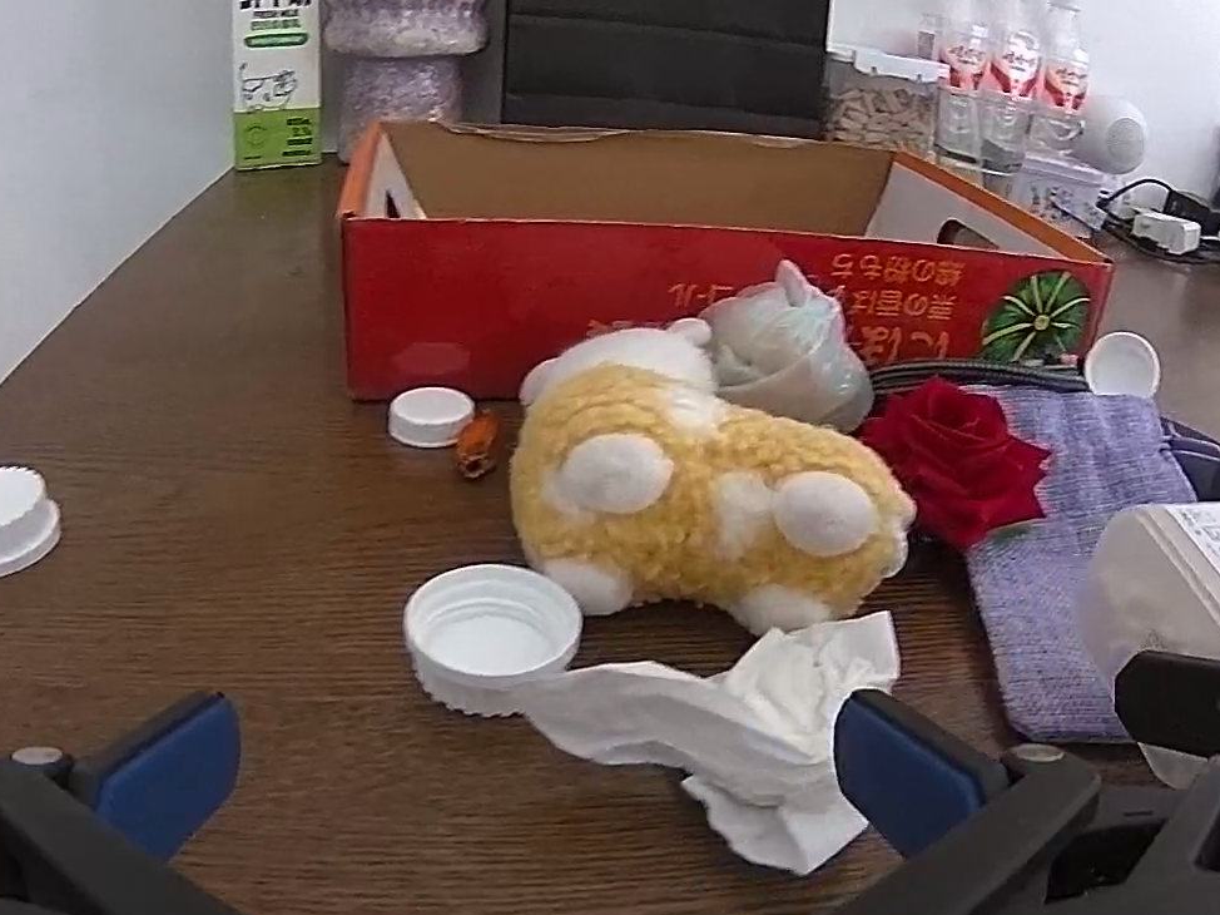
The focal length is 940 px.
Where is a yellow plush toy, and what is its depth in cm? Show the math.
Location: (646, 491)
Endpoints: (515, 451), (908, 498)
Apparent span = √((908 - 515)² + (498 - 451)²) = 396 px
Physical span ≈ 10.0 cm
Distance from the camera = focal length · physical span / apparent span = 940 · 10.0 / 396 = 23.7 cm
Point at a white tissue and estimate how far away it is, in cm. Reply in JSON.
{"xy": [750, 735], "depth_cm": 17.5}
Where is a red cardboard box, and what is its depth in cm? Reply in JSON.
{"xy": [494, 248], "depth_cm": 31.7}
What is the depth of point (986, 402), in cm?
26.1
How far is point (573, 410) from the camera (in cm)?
22.8
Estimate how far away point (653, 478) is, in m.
0.22
